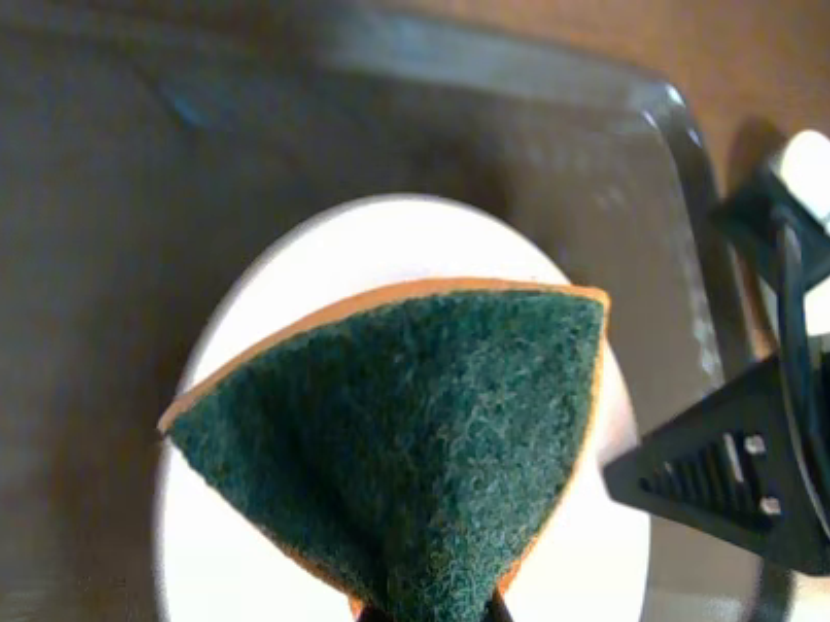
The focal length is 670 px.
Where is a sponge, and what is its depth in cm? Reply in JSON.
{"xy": [386, 431], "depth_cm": 8.3}
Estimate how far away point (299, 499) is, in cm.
8.8
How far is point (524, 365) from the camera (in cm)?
8.6
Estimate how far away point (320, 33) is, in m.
0.215
